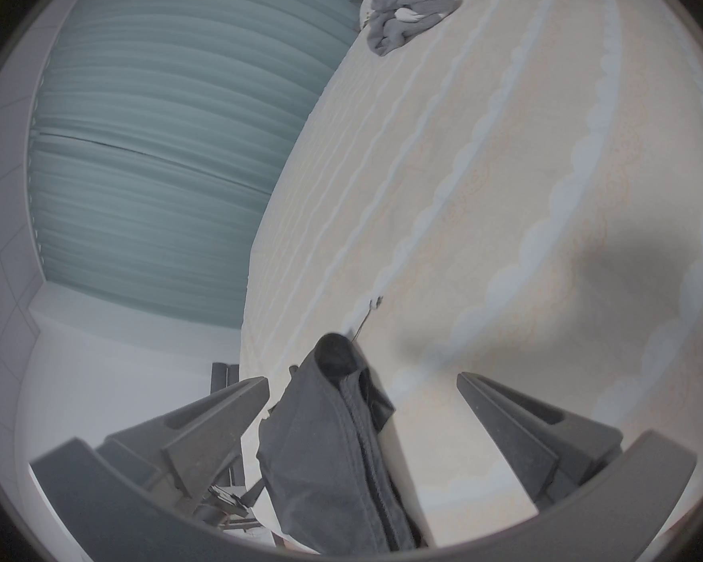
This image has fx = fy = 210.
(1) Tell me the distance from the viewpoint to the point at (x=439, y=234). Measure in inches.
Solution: about 5.2in
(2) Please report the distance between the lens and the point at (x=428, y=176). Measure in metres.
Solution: about 0.148m
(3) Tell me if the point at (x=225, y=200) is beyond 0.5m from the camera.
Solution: yes
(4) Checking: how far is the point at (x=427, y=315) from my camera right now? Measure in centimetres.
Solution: about 12.9cm
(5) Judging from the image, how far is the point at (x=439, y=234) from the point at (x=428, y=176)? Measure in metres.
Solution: about 0.055m
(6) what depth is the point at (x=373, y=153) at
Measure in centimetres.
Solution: about 22.8cm
